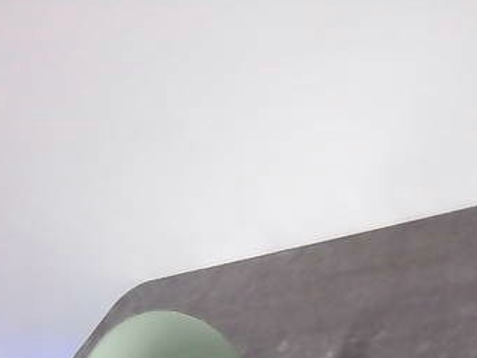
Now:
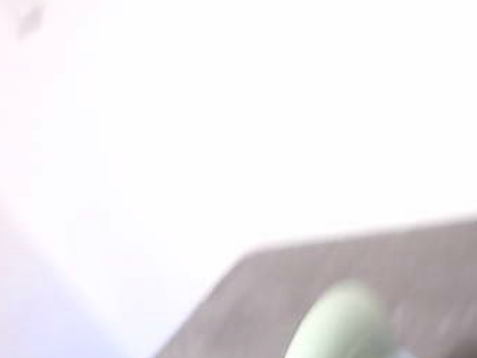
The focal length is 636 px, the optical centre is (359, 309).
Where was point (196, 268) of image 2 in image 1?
[78, 306]
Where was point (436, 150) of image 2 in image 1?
[307, 165]
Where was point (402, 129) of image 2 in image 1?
[269, 146]
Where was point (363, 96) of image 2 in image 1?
[222, 115]
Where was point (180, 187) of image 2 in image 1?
[45, 224]
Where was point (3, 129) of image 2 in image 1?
out of view
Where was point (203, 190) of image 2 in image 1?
[70, 225]
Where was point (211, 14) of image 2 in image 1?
[45, 39]
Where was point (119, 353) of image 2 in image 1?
out of view
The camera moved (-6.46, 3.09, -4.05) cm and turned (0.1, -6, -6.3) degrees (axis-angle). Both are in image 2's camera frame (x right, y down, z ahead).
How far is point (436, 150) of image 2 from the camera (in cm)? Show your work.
Same point in image 1: (307, 165)
Lens distortion: small
Without the rotation = (307, 165) rotated by (-0.1, 6, 6.3) degrees = (390, 165)
Disparity in x = 390 − 436 = -46 px
Pixels from centre = 390 − 359 = 31 px
Depth = (focal length × move right − pixels from centre × move ahead) ÷ disparity = (636 × (-6.46) − 31 × (-4.05)) ÷ (-46) = (-4108.56 − (-125.55)) ÷ (-46) = -3983.01 ÷ (-46) = 86.6 cm
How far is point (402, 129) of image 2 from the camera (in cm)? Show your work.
Same point in image 1: (269, 146)
Lens distortion: small
Without the rotation = (269, 146) rotated by (-0.1, 6, 6.3) degrees = (354, 143)
Disparity in x = 354 − 402 = -48 px
Pixels from centre = 354 − 359 = -5 px
Depth = (focal length × move right − pixels from centre × move ahead) ÷ disparity = (636 × (-6.46) − (-5) × (-4.05)) ÷ (-48) = (-4108.56 − 20.25) ÷ (-48) = -4128.81 ÷ (-48) = 86.0 cm
